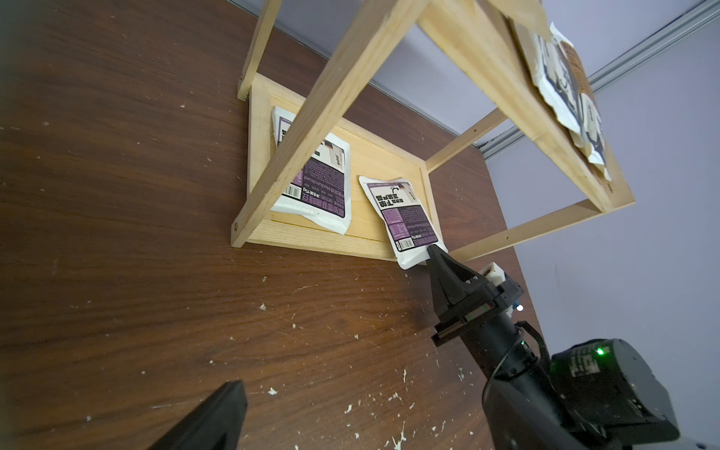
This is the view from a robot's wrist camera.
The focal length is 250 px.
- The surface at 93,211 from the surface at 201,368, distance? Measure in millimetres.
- Best guess: 129 millimetres.
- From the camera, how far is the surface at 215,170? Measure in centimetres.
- I'd say 23.6 centimetres.
